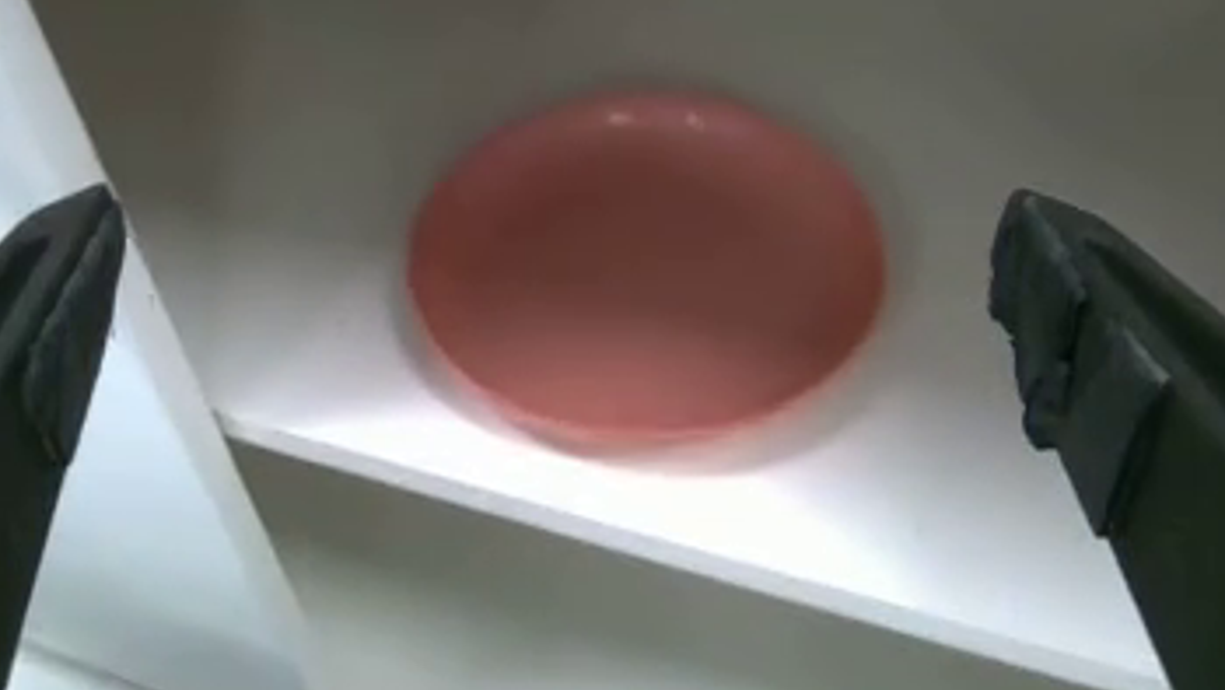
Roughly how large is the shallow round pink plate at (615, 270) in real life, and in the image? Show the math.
Physical size ≈ 15.6 cm
Edges: (410, 282), (882, 256)
Apparent size = √((882 − 410)² + (282 − 256)²) = 473 px
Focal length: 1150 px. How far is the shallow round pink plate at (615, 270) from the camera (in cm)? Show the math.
Distance = focal length × physical size ÷ apparent size = 1150 × 15.6 ÷ 473 = 37.9 cm
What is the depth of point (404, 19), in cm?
49.4
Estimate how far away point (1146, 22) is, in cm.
44.2
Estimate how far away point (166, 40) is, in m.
0.51
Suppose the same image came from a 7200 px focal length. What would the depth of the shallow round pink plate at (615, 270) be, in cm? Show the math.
Distance = focal length × physical size ÷ apparent size = 7200 × 15.6 ÷ 473 = 237.5 cm
